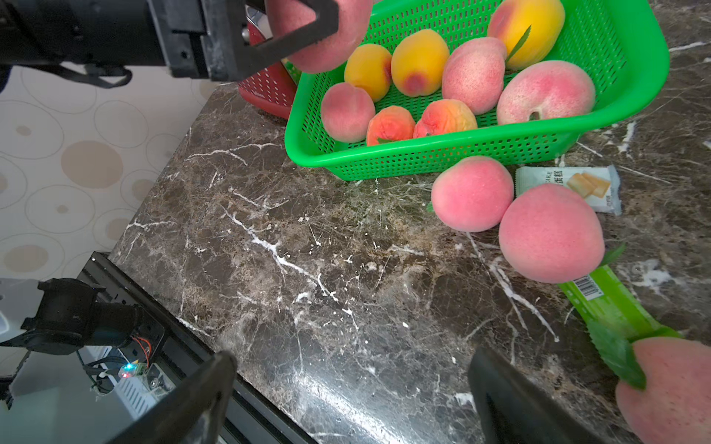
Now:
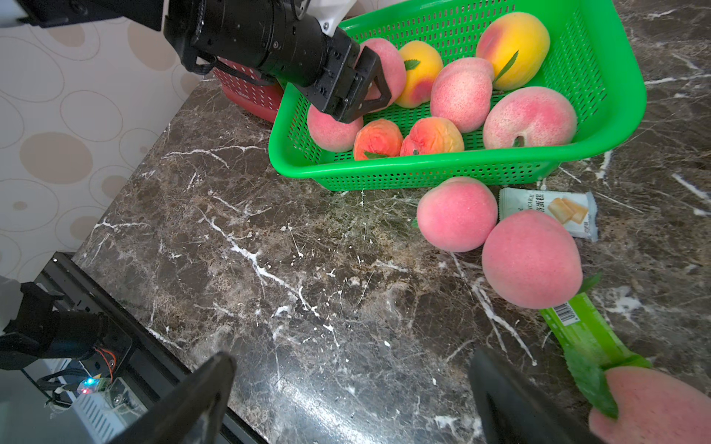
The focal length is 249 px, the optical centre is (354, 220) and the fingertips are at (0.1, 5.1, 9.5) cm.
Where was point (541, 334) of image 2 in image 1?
[563, 311]
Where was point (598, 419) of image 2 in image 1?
[625, 390]
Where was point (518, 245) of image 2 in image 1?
[535, 218]
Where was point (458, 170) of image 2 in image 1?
[472, 150]
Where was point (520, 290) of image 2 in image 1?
[538, 263]
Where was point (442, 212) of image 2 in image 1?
[456, 191]
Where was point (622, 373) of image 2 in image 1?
[650, 343]
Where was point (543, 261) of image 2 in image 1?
[561, 233]
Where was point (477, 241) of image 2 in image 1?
[493, 219]
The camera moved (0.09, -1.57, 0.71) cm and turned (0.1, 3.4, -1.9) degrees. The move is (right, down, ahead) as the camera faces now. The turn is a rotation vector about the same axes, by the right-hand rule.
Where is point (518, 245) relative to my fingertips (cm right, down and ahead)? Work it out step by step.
Same point in image 1: (535, 218)
Lens distortion: small, but non-square pixels can throw off triangulation
Depth ≈ 20.8 cm
Right of the camera = (x - centre x) * depth / focal length = (518 - 354) * 20.8 / 249 = 13.7 cm
Down from the camera = (y - centre y) * depth / focal length = (245 - 220) * 20.8 / 249 = 2.1 cm
Offset = (right, down, depth) - fingertips = (13.7, 2.1, 20.8) - (0.1, 5.1, 9.5) = (13.6, -3.0, 11.3) cm
Would the fingertips close on that exact spot? no
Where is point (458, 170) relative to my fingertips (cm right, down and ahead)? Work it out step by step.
Same point in image 1: (472, 150)
Lens distortion: small, but non-square pixels can throw off triangulation
Depth ≈ 27.2 cm
Right of the camera ≈ 11.3 cm
Down from the camera ≈ -5.1 cm
Offset = (right, down, depth) - fingertips = (11.3, -5.1, 27.2) - (0.1, 5.1, 9.5) = (11.2, -10.2, 17.7) cm
Would the fingertips close on that exact spot? no
